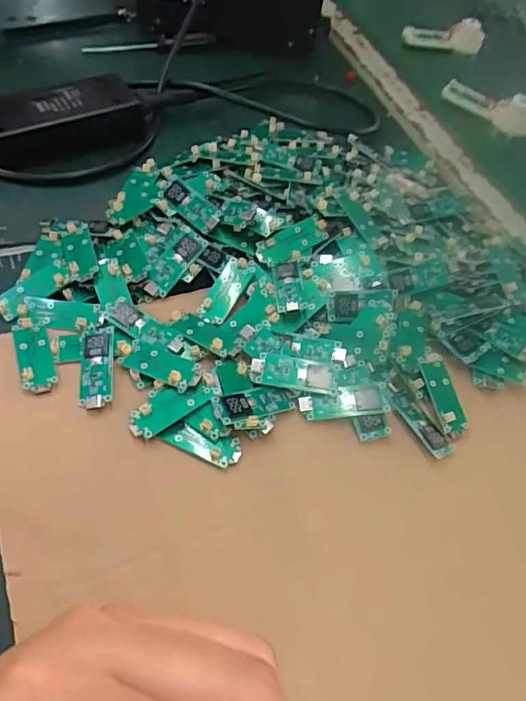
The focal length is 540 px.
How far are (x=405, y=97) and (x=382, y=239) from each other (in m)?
0.250

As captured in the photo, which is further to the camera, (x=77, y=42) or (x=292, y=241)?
(x=77, y=42)

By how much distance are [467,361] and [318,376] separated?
10.1 centimetres

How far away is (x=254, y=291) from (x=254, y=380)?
0.063m

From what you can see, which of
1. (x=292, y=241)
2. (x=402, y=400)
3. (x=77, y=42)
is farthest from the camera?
(x=77, y=42)

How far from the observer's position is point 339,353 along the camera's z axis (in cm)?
32.1

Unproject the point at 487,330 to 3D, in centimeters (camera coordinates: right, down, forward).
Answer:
(14.5, -1.3, 35.1)

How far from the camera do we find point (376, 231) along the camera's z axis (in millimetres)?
380

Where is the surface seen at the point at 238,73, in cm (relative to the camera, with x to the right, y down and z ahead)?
(-2.3, -26.3, 51.5)

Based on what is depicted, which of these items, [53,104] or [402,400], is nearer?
[402,400]

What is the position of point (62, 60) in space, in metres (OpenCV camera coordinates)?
(-0.187, -0.270, 0.504)

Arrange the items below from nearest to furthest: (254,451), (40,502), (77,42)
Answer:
(40,502), (254,451), (77,42)

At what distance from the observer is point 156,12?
0.527 m

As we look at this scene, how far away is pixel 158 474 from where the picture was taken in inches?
11.22

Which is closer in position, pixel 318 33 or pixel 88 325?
pixel 88 325

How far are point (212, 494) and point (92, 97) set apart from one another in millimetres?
312

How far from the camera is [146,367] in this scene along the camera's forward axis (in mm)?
309

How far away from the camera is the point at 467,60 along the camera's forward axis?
0.647 m

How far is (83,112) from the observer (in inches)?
15.74

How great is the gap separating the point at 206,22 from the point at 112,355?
0.397 metres

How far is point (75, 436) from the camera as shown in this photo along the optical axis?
0.290 m

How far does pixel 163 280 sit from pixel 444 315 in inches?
7.18

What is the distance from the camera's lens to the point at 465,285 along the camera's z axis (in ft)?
1.203
